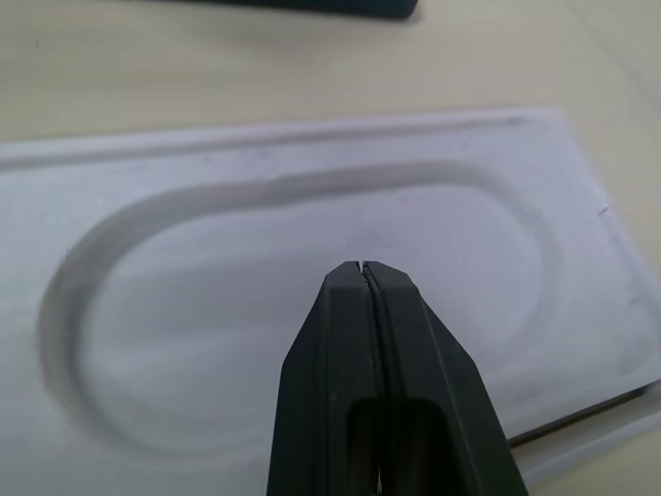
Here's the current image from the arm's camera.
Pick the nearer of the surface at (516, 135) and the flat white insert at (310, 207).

The flat white insert at (310, 207).

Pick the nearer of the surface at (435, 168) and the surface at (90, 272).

The surface at (90, 272).

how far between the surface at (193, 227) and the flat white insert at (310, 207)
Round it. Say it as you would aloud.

Three centimetres.

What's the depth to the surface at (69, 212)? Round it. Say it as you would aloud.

Ten centimetres.

